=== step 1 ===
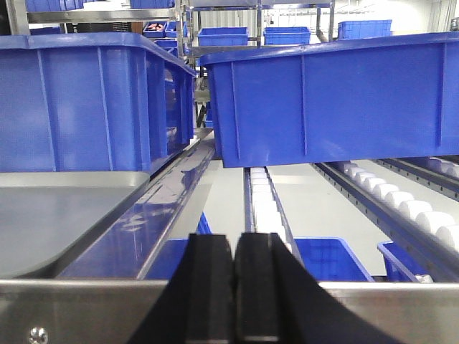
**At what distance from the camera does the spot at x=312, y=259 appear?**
1.180 m

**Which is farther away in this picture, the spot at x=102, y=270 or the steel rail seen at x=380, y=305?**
the spot at x=102, y=270

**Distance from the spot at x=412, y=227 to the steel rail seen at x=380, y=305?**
0.195 m

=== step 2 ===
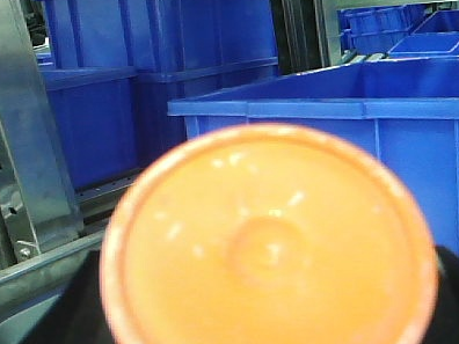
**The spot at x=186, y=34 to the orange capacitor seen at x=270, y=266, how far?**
0.916 m

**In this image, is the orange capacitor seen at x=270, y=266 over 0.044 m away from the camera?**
yes

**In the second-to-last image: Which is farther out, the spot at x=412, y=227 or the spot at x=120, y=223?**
the spot at x=412, y=227

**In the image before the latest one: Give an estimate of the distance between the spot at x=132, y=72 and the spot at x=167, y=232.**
0.208 m

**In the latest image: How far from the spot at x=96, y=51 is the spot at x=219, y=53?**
0.225 m

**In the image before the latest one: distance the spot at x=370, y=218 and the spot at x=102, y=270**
0.335 m

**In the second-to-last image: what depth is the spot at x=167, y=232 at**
0.264 m

